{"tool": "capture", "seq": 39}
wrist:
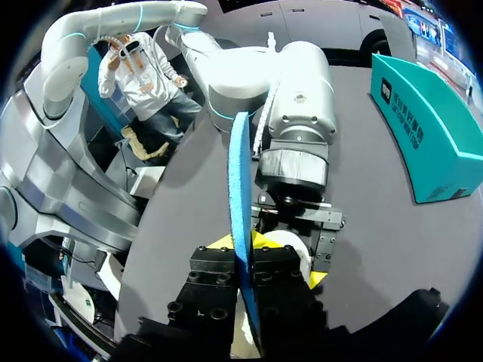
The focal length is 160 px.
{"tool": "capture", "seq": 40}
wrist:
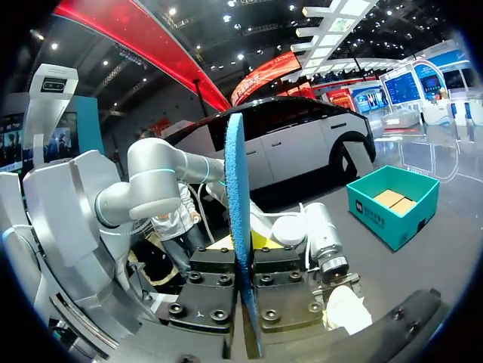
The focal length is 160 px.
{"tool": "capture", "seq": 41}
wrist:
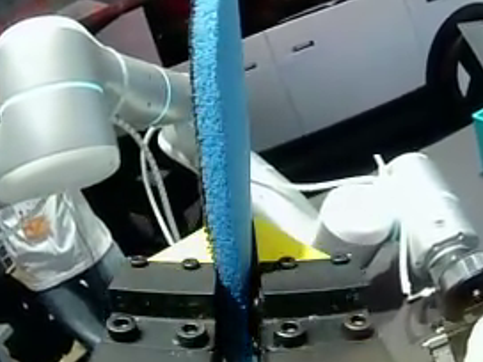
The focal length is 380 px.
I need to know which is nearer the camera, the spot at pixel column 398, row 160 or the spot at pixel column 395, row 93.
spot at pixel column 398, row 160
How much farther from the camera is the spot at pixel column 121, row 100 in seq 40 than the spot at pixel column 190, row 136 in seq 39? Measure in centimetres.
419.5
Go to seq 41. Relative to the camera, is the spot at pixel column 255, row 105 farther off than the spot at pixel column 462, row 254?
yep
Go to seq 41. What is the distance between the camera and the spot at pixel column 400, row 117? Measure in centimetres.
261.7
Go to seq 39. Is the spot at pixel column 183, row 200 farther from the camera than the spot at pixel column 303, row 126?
yep
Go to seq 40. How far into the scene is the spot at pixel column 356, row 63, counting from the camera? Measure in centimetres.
465.9
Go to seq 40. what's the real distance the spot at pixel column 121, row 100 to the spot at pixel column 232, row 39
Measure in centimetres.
504.3
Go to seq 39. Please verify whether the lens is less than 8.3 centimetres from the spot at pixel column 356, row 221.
nope
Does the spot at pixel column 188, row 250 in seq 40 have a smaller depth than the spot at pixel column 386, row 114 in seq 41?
yep
